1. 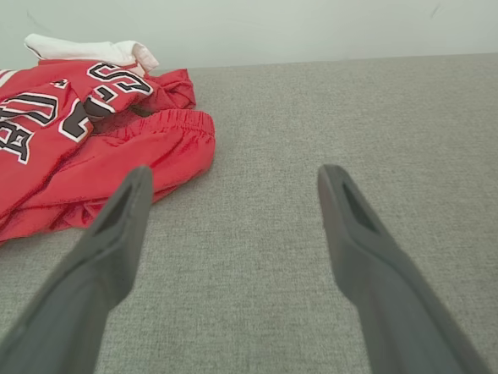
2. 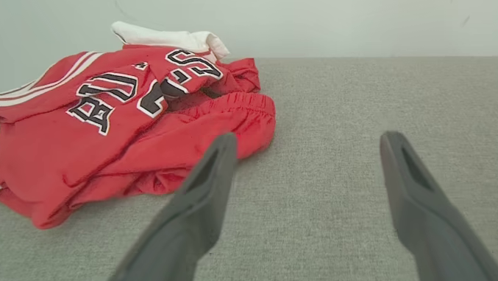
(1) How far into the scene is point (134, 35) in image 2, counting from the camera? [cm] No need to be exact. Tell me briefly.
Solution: 42 cm, roughly.
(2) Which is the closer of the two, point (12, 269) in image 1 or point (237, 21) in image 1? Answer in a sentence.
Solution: Point (12, 269) in image 1 is in front.
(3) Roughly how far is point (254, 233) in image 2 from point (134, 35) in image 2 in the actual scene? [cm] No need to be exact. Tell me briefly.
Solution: Close to 28 cm.
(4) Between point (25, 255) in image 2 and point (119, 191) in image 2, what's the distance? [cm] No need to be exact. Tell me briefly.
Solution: About 7 cm, straight-line.
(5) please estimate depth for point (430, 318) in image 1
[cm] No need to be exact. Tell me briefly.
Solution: Estimated at 7 cm.
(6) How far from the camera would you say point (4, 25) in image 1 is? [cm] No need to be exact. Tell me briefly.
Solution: Estimated at 59 cm.
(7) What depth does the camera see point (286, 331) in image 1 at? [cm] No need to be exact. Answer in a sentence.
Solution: It's 22 cm away.
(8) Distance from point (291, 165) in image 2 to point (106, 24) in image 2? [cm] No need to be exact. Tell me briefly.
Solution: 52 cm or so.
